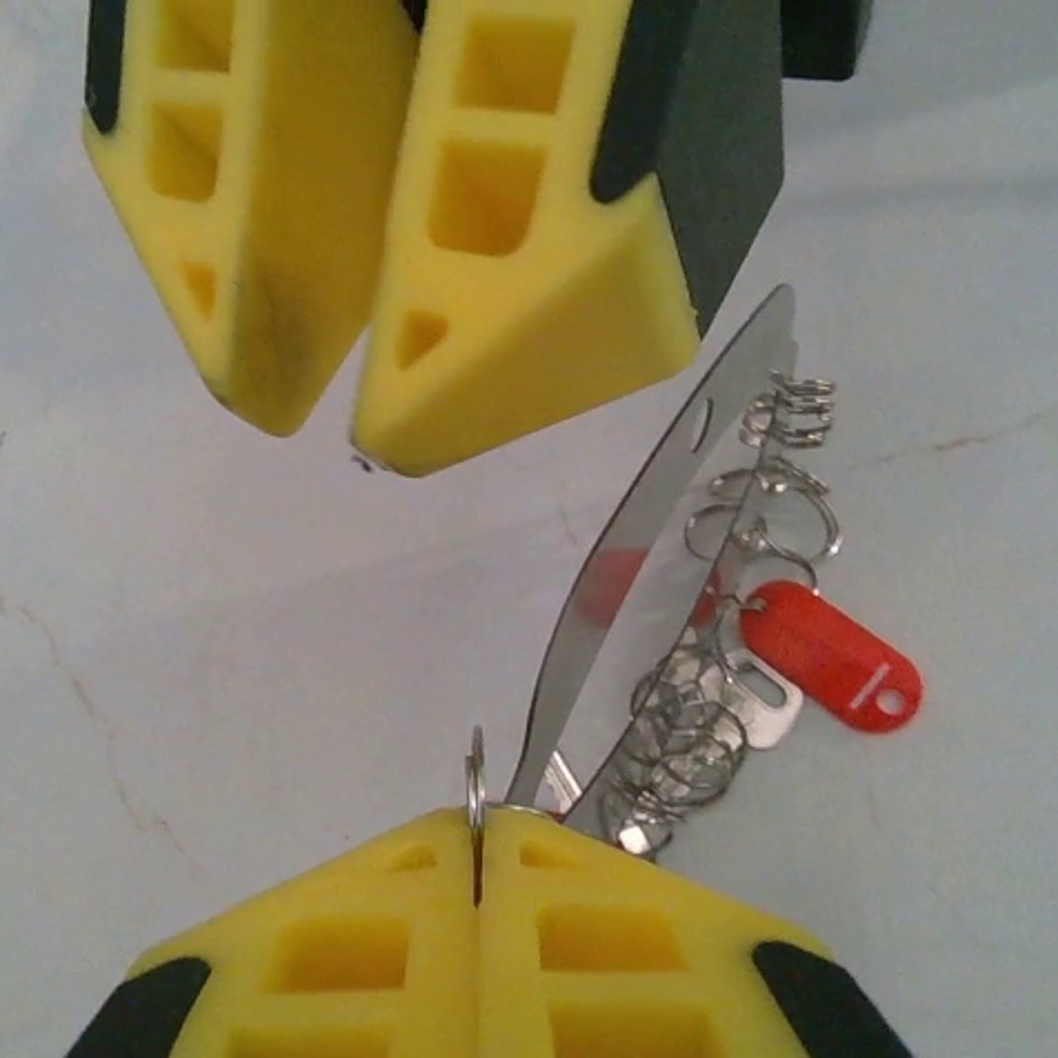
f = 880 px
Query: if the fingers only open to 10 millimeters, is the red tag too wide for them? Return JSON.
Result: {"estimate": true}
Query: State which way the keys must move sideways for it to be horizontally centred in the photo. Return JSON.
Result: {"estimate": "left"}
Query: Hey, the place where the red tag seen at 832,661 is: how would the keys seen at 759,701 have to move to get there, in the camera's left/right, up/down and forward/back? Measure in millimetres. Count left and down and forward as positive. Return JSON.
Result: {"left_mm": -16, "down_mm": -12, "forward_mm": -9}
